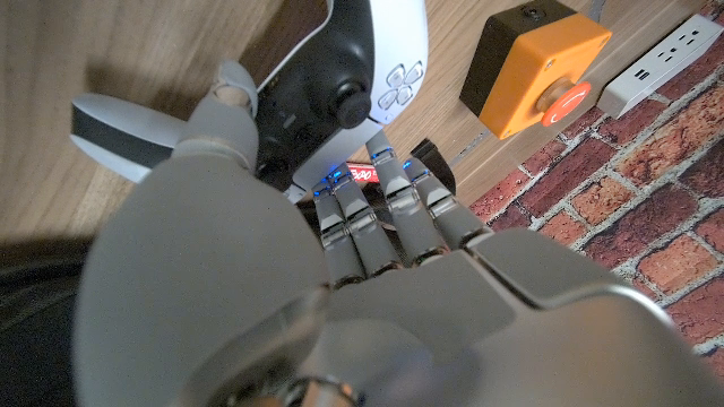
What depth would a depth sensor at the camera report for the game controller at pixel (338, 92)? Give it in cm.
9.8 cm
The game controller at pixel (338, 92) from the spot at (96, 60), distance? Give it in cm.
11.7 cm
From the camera, how far is the spot at (96, 60)? Give it in cm.
11.6 cm
The spot at (215, 107) nearer to the lens than the spot at (88, 59)? (Y/N)
Y
